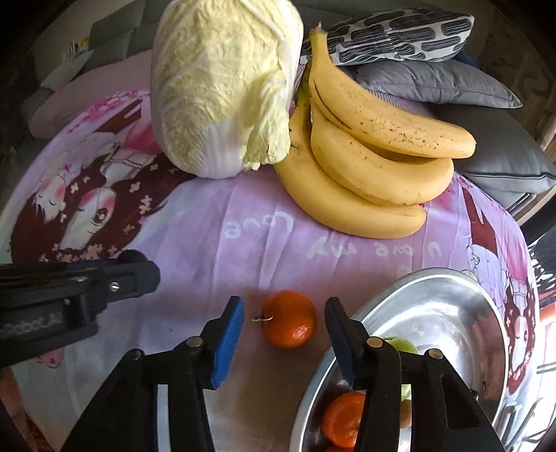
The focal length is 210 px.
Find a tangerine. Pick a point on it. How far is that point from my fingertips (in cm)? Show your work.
Where the fingertips would meet: at (283, 303), depth ~ 12.9 cm
Tangerine: at (288, 313), depth ~ 11.9 cm
Forward = object depth - fingertip depth = 11.9 - 12.9 = -1.0 cm
Right of the fingertips ~ 0.3 cm
Down from the fingertips ~ 0.3 cm
Distance = sqrt(forward**2 + right**2 + down**2) = sqrt((-1.0)**2 + 0.3**2 + 0.3**2) = 1.1 cm
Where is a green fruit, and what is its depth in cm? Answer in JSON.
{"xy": [400, 344], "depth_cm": 11.3}
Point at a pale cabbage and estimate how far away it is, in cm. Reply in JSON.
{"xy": [250, 80], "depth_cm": 9.0}
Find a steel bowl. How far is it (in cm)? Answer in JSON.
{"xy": [437, 308], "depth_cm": 14.9}
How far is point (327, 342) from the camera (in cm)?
13.8
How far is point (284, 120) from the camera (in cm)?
10.0
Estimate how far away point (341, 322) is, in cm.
8.9
